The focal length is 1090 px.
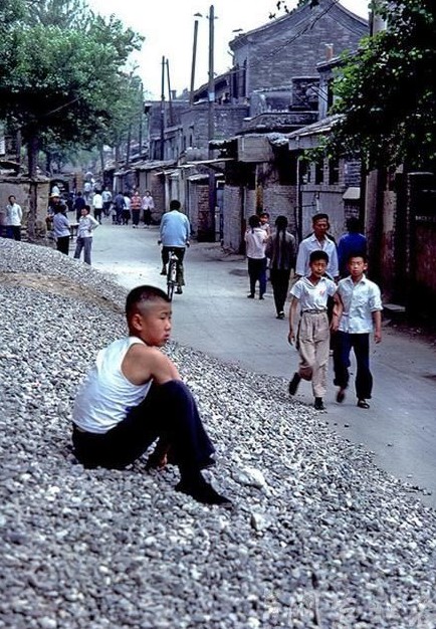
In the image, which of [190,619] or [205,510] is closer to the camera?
[190,619]

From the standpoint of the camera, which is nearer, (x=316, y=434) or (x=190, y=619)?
(x=190, y=619)

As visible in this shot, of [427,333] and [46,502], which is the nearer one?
[46,502]

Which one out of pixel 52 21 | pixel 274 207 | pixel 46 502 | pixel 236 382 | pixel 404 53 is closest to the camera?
pixel 46 502

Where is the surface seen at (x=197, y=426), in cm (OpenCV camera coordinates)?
(-11, 61, 592)

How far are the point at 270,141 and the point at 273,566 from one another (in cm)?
2378

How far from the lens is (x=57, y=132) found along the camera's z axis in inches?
1421

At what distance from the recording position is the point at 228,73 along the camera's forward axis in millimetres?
54031

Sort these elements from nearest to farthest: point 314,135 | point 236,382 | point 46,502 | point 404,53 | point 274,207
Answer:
1. point 46,502
2. point 236,382
3. point 404,53
4. point 314,135
5. point 274,207

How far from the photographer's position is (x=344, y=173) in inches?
939

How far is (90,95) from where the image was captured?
33656 millimetres

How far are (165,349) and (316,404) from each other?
2.80 metres

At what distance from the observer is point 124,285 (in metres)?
23.0

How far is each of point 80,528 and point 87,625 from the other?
91 centimetres

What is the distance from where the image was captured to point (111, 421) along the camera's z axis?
6.07 meters

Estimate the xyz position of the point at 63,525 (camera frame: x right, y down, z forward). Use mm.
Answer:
(-726, 990, 5125)

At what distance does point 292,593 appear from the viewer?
5016 mm

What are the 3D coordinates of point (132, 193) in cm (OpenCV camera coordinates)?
(-506, -713, 6419)

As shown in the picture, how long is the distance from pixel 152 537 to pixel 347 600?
97cm

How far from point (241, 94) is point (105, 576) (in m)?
50.5

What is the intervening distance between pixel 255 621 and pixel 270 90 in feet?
144

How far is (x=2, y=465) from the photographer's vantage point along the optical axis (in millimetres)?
5785

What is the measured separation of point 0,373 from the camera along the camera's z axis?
8.39 meters
